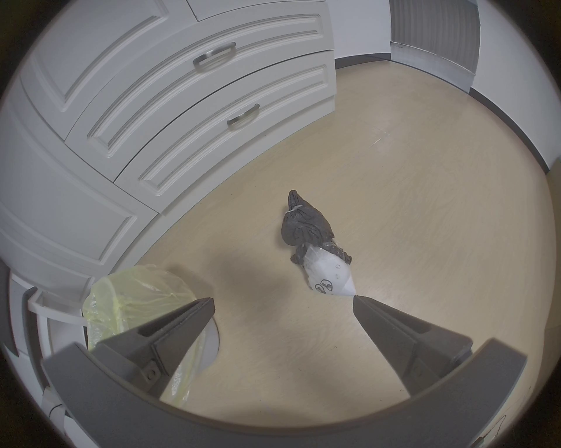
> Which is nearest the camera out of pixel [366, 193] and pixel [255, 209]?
pixel [366, 193]
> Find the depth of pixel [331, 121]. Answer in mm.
523
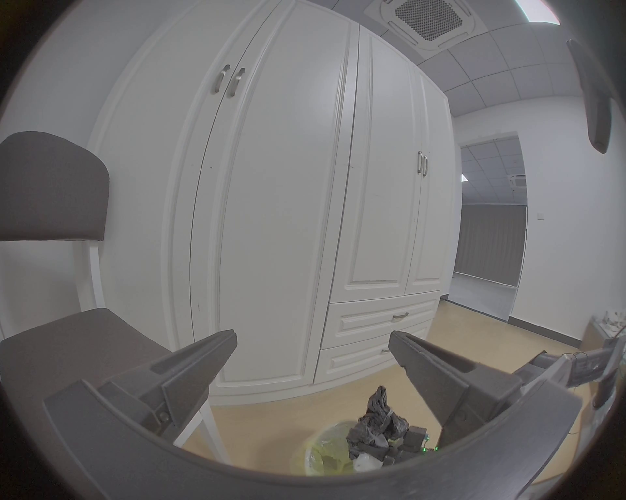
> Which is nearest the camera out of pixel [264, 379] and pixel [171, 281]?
pixel [171, 281]
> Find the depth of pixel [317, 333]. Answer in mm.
531
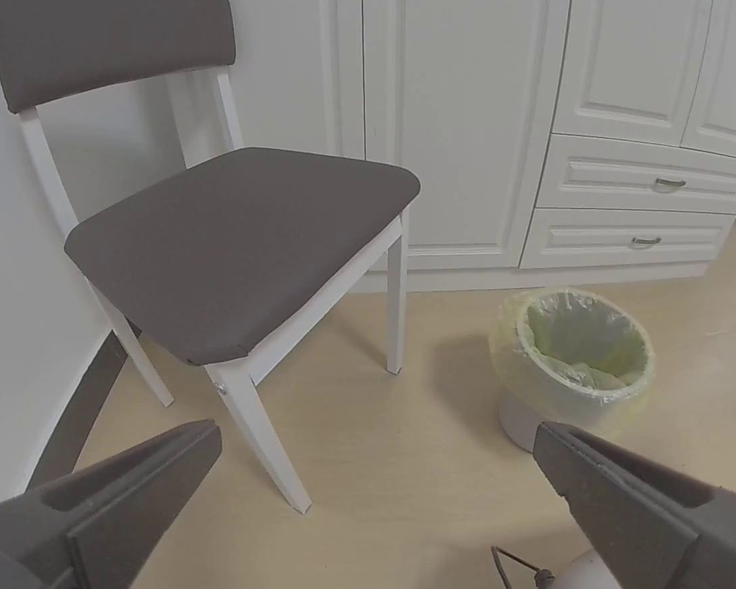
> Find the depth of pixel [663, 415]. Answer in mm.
599
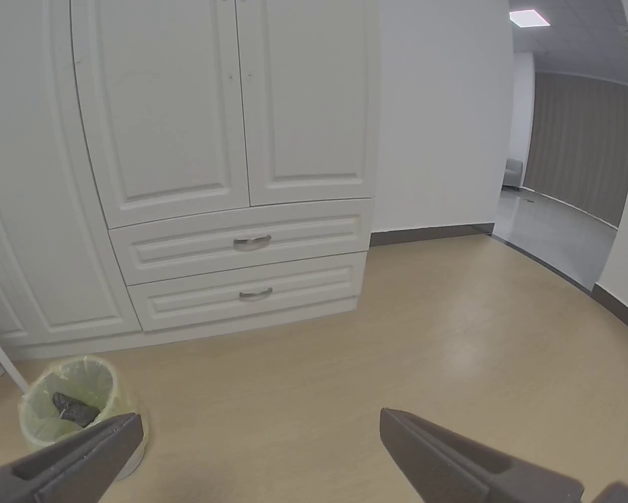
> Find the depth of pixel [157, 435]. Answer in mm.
466
